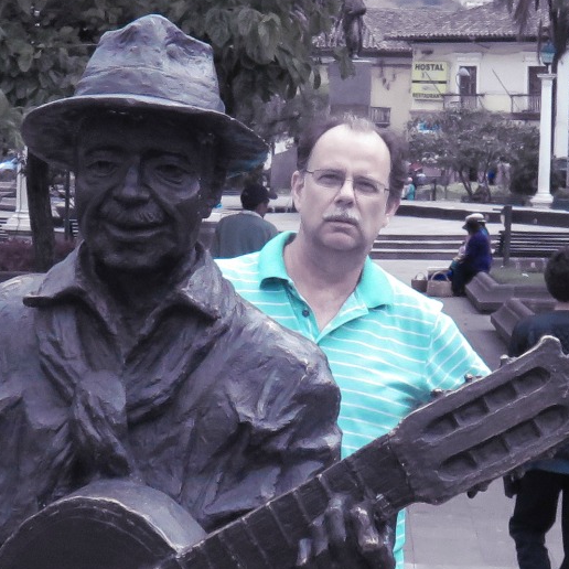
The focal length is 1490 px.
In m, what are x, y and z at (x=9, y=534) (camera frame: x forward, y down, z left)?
(2.28, 0.38, 0.42)

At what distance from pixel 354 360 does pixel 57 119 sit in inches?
48.8

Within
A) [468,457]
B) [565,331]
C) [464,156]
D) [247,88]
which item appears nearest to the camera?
[468,457]

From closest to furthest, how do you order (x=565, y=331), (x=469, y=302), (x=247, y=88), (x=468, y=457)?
(x=468, y=457) → (x=565, y=331) → (x=247, y=88) → (x=469, y=302)

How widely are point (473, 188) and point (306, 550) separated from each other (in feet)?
189

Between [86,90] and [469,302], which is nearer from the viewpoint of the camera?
[86,90]

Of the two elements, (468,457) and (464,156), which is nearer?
(468,457)

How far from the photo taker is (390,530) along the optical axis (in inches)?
86.4

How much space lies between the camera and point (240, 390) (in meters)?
2.31

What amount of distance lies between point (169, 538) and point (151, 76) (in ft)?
2.35

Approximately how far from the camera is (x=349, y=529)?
6.79ft

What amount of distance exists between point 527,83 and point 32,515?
75.9m

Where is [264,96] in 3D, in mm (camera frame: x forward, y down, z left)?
(8947, -1133, 123)

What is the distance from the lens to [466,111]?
185 ft

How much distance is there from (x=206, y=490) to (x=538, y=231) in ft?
101

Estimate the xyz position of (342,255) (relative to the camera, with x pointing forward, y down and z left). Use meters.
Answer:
(3.54, -0.07, -0.14)

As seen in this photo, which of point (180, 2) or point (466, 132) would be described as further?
point (466, 132)

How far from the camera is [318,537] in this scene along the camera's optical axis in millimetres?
2087

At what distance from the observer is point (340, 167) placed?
3.52 m

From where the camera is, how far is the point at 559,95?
55.0m

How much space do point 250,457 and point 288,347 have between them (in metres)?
0.19

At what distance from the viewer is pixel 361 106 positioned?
46218 millimetres

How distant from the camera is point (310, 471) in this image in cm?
230
